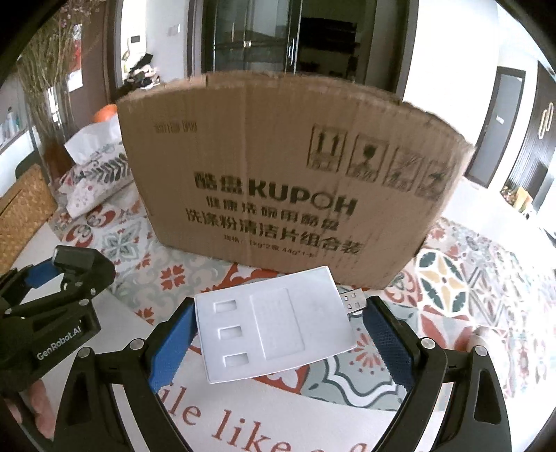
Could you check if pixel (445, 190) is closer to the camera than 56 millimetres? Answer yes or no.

No

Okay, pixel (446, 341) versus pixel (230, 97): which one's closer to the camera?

pixel (230, 97)

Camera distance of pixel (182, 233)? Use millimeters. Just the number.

176

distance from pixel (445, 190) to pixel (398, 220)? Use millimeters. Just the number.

37

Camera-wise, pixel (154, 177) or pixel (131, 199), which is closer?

pixel (154, 177)

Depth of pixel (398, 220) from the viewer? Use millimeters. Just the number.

119

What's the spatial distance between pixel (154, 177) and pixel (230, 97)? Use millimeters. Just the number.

87

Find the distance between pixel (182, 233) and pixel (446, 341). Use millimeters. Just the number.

270

